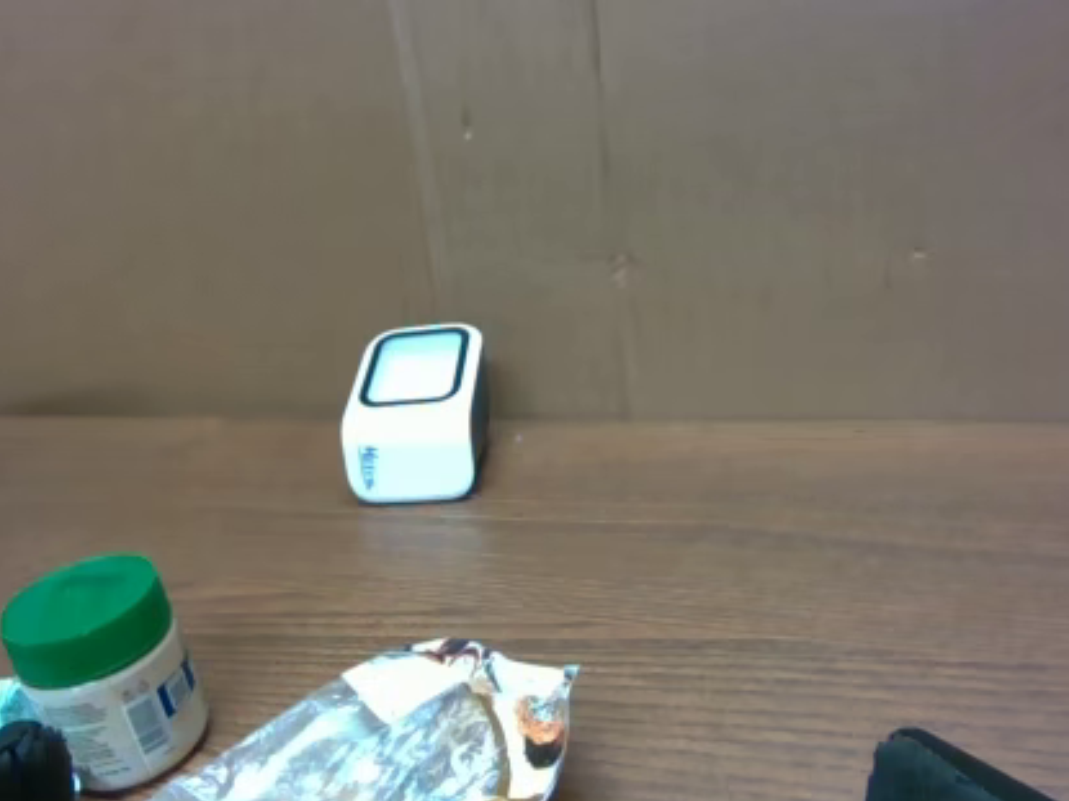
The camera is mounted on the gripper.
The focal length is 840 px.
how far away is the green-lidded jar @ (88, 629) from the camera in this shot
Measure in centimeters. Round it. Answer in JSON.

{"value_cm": 33}

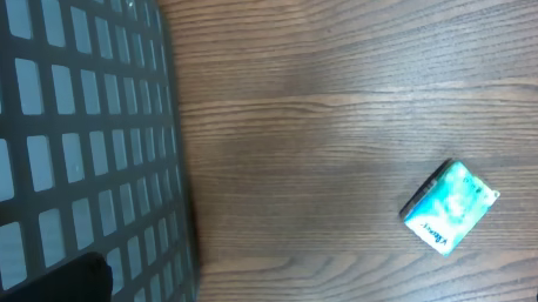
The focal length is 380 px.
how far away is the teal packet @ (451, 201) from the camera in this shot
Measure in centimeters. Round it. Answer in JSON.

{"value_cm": 33}

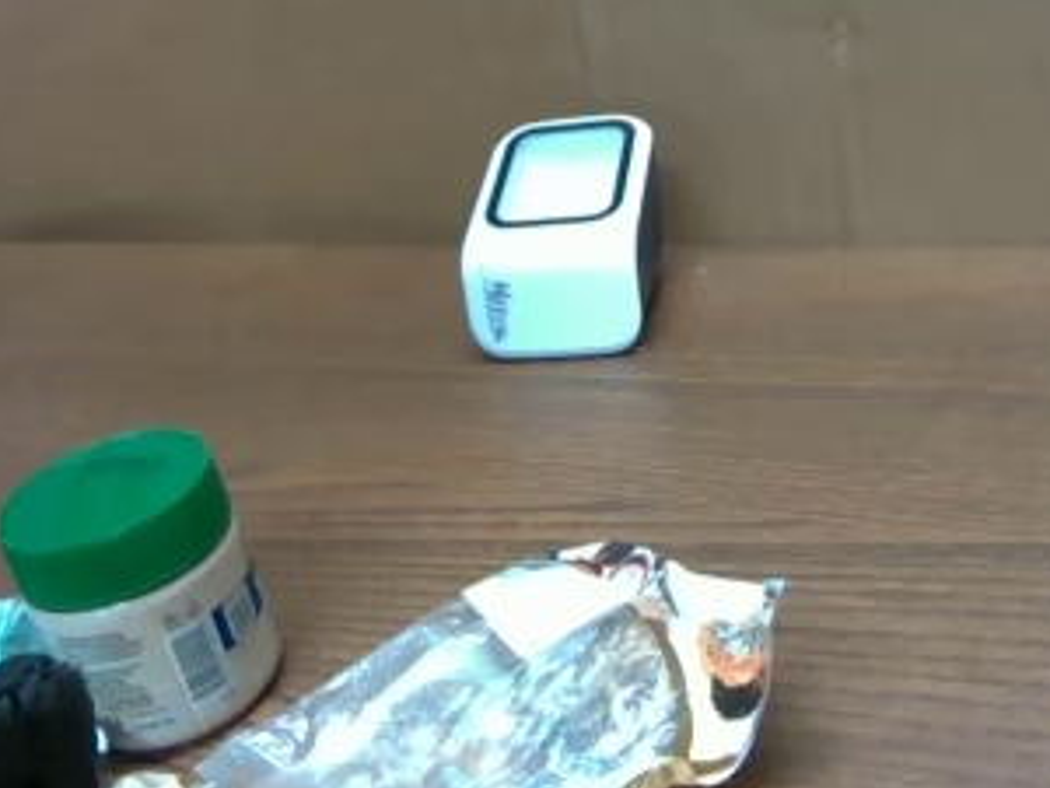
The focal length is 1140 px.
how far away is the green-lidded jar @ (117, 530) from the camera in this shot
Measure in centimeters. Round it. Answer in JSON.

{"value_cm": 33}

